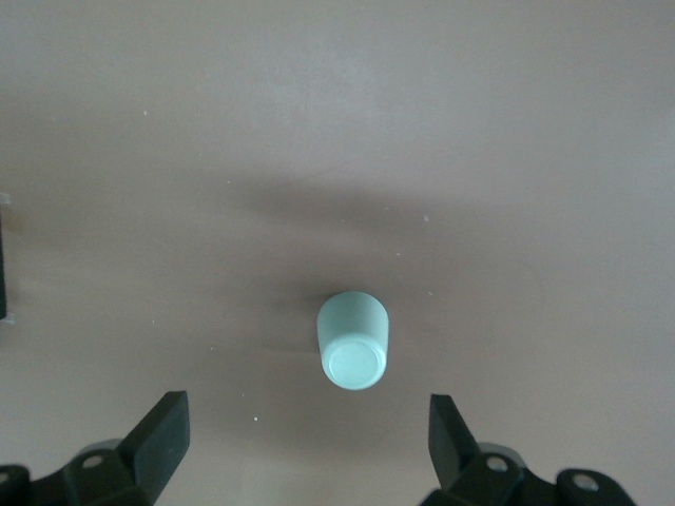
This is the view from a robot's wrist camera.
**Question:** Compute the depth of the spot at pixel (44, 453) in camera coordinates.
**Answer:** About 48.8 centimetres.

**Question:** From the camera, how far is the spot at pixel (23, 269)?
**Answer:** Somewhere near 42.7 centimetres.

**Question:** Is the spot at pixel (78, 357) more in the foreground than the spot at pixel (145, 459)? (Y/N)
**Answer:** N

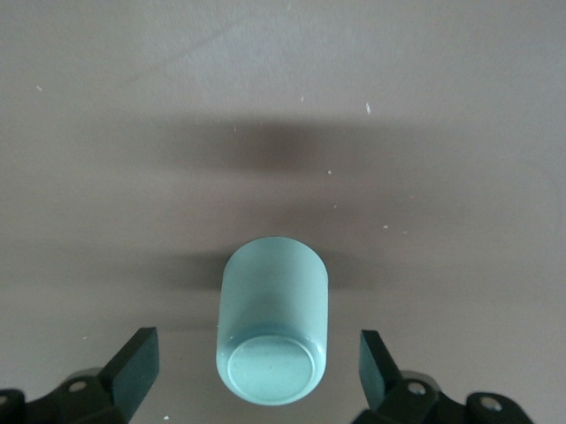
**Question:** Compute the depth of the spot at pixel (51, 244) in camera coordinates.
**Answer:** About 23.7 centimetres.

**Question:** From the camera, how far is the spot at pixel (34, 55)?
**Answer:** Somewhere near 19.6 centimetres.

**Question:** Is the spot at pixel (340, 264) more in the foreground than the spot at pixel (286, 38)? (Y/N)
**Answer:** N

